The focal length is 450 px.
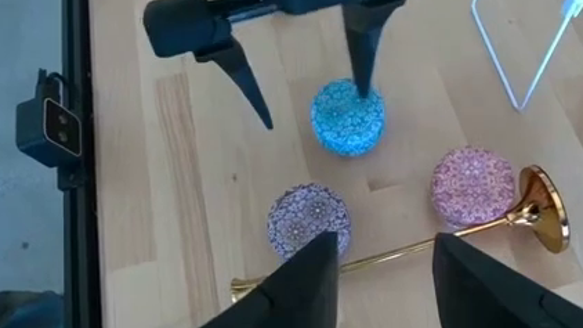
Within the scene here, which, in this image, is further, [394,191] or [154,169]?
[154,169]

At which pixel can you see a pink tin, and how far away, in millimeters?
(474, 186), 323 millimeters

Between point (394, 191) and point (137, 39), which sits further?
point (137, 39)

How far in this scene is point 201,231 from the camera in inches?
15.43

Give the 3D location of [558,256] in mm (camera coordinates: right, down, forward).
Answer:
(210, 73, 326)

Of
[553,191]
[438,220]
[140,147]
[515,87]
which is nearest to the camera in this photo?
[553,191]

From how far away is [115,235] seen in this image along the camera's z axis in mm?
406

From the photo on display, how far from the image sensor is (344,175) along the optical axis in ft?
1.273

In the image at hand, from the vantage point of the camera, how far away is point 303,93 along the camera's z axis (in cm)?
42.9

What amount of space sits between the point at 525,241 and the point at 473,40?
20.0 centimetres

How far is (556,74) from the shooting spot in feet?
1.275

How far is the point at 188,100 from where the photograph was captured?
0.449m

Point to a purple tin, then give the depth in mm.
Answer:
[310, 217], 339 mm

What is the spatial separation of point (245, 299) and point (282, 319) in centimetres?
1.0

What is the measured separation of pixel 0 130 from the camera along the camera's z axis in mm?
1507

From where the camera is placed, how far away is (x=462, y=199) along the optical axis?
0.320 m

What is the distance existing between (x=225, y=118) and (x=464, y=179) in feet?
0.739

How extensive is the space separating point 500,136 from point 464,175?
0.076 metres

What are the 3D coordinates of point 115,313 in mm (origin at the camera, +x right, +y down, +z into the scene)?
(-140, 121, 378)

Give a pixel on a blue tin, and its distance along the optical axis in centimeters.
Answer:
(350, 116), 36.6 centimeters
